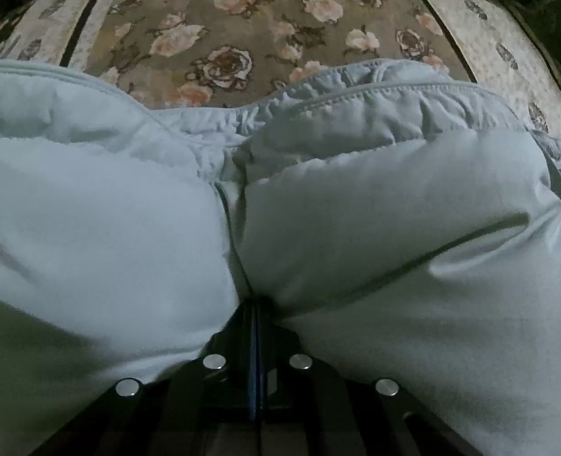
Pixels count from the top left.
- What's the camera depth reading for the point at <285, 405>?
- 6.3 cm
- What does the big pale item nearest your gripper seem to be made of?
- Soft, padded fabric
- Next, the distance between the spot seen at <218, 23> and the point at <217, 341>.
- 23.6 cm
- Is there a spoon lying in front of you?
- No, there is no spoon in view.
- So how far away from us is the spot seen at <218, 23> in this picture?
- 18.4 cm
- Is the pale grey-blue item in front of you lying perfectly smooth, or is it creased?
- It is creased, with folds running across it.
